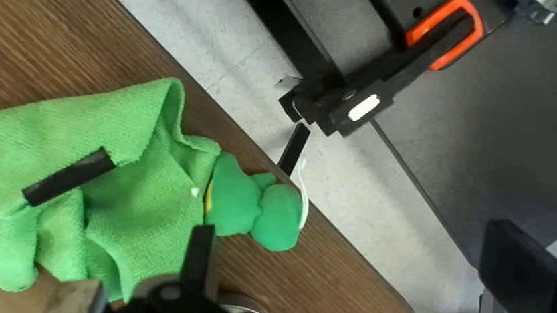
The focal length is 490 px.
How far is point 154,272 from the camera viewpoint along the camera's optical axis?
0.300 metres

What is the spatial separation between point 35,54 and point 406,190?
1.025 m

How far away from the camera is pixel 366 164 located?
1175mm

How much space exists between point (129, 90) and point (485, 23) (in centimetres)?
21.9

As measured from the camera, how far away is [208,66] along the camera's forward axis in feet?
3.610

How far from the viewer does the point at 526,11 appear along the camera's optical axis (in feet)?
1.003

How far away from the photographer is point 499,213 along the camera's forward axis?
35.1cm

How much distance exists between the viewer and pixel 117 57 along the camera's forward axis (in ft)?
1.036

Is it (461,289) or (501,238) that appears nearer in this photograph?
(501,238)

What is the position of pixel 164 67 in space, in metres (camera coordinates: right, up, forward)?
(-0.074, 0.058, 0.321)

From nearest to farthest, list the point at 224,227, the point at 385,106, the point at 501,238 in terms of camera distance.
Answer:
1. the point at 501,238
2. the point at 385,106
3. the point at 224,227

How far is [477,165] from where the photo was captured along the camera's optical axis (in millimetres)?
340

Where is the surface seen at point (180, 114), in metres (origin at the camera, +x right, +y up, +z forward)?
(-0.058, 0.025, 0.292)

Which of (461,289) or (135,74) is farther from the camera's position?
(461,289)

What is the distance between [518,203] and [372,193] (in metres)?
0.851

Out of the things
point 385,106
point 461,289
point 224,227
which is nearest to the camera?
point 385,106

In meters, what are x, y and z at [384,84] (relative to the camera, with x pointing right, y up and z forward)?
(0.058, 0.039, 0.271)

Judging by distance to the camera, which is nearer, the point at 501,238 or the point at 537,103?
the point at 501,238

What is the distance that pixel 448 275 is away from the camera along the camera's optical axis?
128.0 centimetres

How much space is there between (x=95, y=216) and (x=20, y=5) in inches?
5.34

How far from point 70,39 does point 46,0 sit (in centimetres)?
2.6

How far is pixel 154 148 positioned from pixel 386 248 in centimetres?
103.5

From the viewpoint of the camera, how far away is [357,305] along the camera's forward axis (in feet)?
1.174
